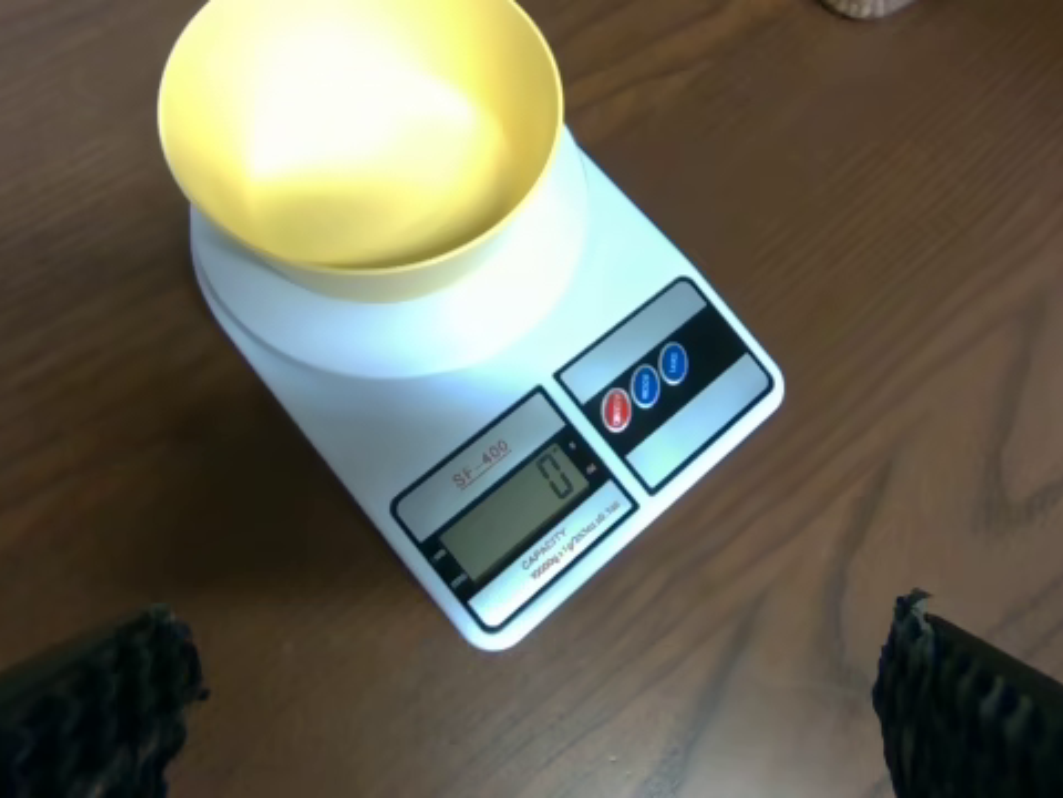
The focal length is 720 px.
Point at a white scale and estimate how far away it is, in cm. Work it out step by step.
Pixel: (525, 402)
Endpoints: (322, 455), (628, 199)
Apparent span = √((628 − 322)² + (455 − 199)²) = 399 px
Physical span ≈ 15.1 cm
Depth = focal length × physical span ÷ apparent span = 720 × 15.1 ÷ 399 = 27.2 cm
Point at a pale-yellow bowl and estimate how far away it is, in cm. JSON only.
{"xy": [364, 111], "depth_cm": 26.2}
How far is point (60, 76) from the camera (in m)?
0.304
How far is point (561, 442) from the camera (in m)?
0.253
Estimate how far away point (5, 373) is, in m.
0.261
